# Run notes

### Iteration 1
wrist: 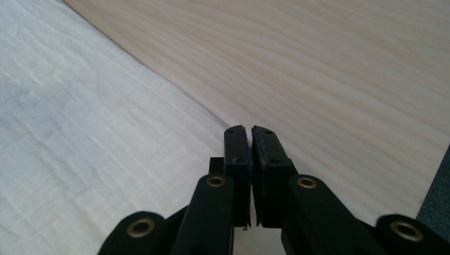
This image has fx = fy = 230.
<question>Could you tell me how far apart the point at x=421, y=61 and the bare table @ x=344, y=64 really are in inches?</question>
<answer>about 2.3 in</answer>
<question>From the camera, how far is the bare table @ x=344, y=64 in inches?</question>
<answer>about 6.8 in</answer>
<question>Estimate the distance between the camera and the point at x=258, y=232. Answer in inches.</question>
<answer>about 4.5 in</answer>
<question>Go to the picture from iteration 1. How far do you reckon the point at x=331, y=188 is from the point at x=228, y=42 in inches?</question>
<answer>about 5.1 in</answer>
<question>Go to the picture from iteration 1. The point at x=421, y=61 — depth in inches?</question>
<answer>about 6.9 in</answer>

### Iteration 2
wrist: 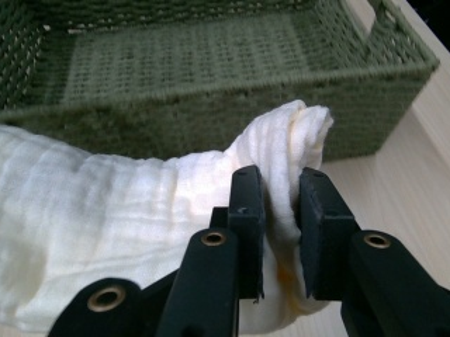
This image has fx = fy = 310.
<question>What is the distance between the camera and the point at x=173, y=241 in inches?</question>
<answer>about 3.5 in</answer>
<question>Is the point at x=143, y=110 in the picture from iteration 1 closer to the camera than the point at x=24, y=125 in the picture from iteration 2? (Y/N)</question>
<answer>Y</answer>
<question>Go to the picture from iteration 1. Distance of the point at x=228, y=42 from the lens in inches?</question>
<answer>about 7.2 in</answer>
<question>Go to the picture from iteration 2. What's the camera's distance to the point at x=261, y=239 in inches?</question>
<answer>about 2.8 in</answer>
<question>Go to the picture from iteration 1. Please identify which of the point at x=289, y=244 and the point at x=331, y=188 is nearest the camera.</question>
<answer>the point at x=289, y=244</answer>
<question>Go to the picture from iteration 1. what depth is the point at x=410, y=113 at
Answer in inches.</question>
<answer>about 6.0 in</answer>
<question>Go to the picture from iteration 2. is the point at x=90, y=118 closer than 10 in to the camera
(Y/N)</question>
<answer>Y</answer>
